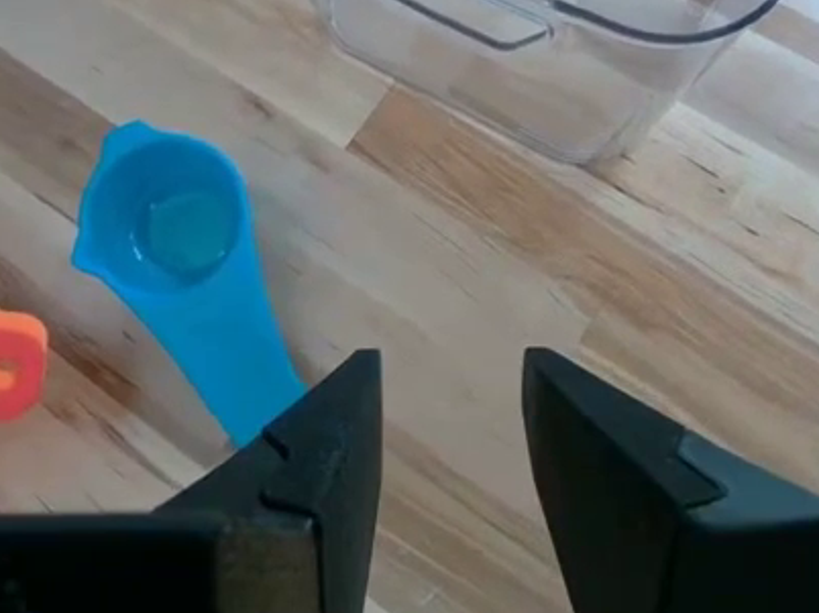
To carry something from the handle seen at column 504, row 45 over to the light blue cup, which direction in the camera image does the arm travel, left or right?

left

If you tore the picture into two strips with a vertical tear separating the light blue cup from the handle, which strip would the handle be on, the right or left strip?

right

